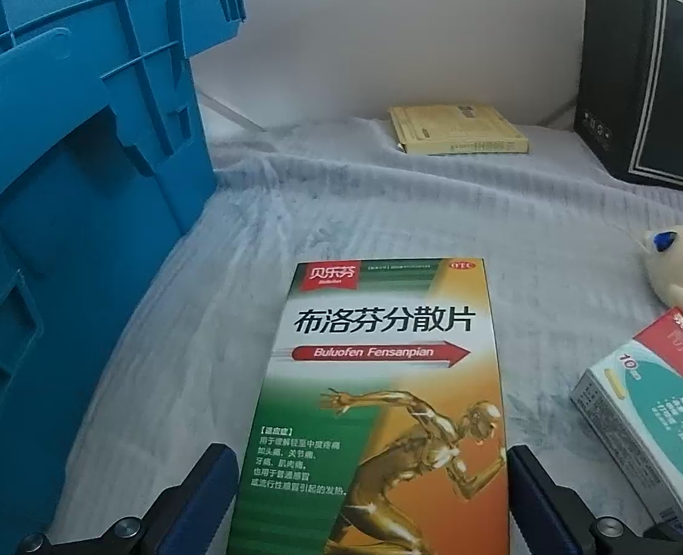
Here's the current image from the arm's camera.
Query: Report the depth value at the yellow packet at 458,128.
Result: 285 mm.
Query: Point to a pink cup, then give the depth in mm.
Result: No pink cup visible.
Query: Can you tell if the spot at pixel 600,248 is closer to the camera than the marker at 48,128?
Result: No marker in view.
